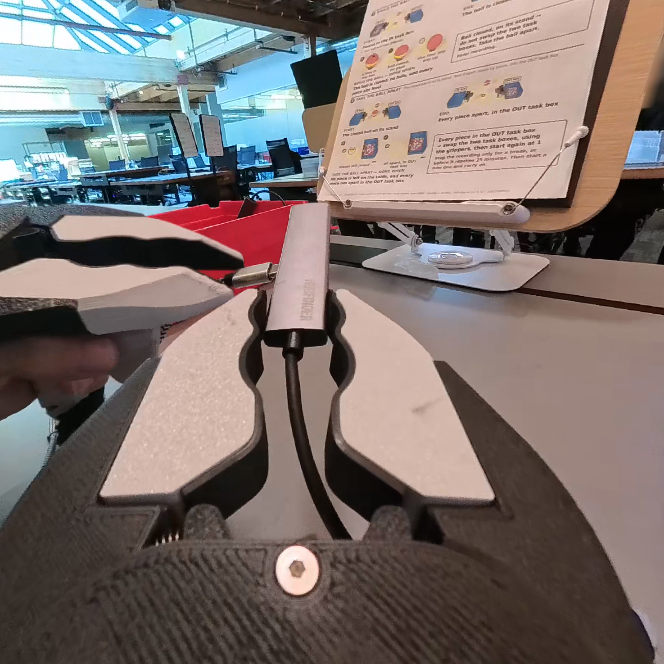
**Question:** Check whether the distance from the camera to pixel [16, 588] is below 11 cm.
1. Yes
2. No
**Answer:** 1

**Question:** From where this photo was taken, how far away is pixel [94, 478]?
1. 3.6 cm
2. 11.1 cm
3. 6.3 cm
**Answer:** 3

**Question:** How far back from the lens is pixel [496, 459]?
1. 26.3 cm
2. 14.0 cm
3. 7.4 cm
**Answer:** 3

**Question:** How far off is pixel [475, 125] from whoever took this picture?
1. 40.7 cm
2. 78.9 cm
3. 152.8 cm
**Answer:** 1

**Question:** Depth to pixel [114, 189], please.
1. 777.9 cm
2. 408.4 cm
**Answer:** 2

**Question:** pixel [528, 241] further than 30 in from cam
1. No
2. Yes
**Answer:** 2

